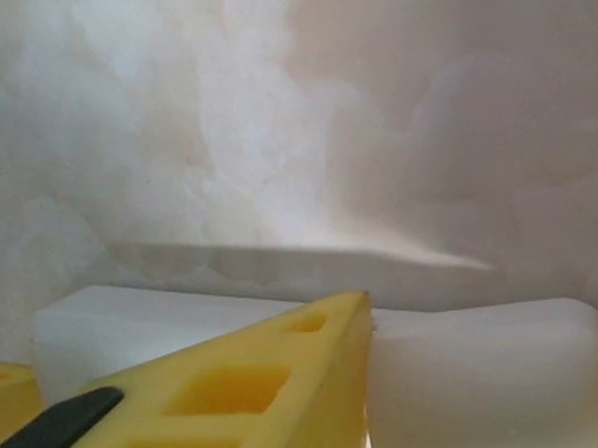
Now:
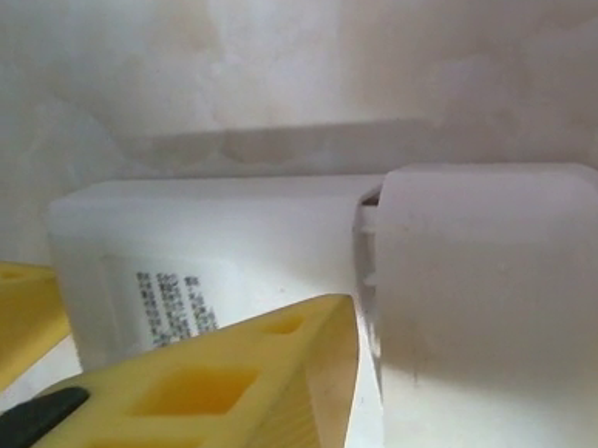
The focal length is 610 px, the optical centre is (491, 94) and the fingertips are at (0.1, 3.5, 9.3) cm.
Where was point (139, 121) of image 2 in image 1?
[128, 227]
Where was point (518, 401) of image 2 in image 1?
out of view
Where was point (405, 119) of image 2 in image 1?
[392, 254]
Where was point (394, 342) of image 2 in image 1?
out of view
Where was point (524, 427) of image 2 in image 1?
out of view
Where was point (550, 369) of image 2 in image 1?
out of view
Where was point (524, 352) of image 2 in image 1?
out of view
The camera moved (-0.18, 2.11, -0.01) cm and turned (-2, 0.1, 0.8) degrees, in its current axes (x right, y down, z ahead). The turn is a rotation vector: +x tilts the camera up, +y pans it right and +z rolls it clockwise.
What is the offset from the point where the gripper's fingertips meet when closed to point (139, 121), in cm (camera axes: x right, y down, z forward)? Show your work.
In image 1: (128, 227)
Lens distortion: small
Corrected for the turn = (128, 227) rotated by (2, -0.1, -0.8) degrees = (131, 210)
Disparity in y = 210 - 121 = 89 px
Pixels from centre = 210 - 94 = 116 px
Depth = (focal length * move down - pixels from centre * move ahead) / disparity = (610 * 2.11 - 116 * (-0.01)) / 89 = (1287.1 - (-1.16)) / 89 = 1288.26 / 89 = 14.5 cm
Right of the camera = (x - centre x) * depth / focal length = (139 - 491) * 14.5 / 610 = -8.4 cm
Down from the camera = (y - centre y) * depth / focal length = (121 - 94) * 14.5 / 610 = 0.6 cm
Offset = (right, down, depth) - fingertips = (-8.4, 0.6, 14.5) - (0.1, 3.5, 9.3) = (-8.5, -2.9, 5.2) cm
Would closing now pinch that exact spot? no
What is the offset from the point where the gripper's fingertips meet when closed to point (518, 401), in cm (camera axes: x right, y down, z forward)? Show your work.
In image 1: out of view, so can't triangulate
Estimated depth: about 9.0 cm
Right of the camera = (x - centre x) * depth / focal length = (518 - 491) * 9.0 / 610 = 0.4 cm
Down from the camera = (y - centre y) * depth / focal length = (401 - 94) * 9.0 / 610 = 4.5 cm
Offset = (right, down, depth) - fingertips = (0.4, 4.5, 9.0) - (0.1, 3.5, 9.3) = (0.3, 1.0, -0.3) cm
Would closing now pinch that exact spot? yes
